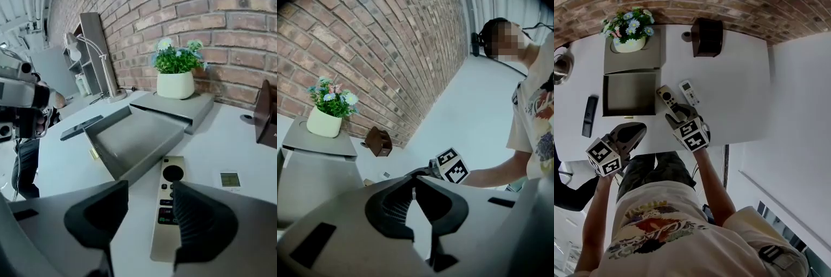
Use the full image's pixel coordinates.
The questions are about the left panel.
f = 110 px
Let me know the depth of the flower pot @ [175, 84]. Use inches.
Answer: 12.2 in, roughly.
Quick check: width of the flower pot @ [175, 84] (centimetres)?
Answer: 7.4 cm or so.
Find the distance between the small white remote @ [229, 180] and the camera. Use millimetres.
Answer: About 139 mm from the camera.
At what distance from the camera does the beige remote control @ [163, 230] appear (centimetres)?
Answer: 10.8 cm from the camera.
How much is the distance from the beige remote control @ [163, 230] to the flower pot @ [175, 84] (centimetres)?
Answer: It comes to 33.9 cm.
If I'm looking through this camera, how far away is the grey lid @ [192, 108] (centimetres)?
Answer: I'd say 27.4 cm.
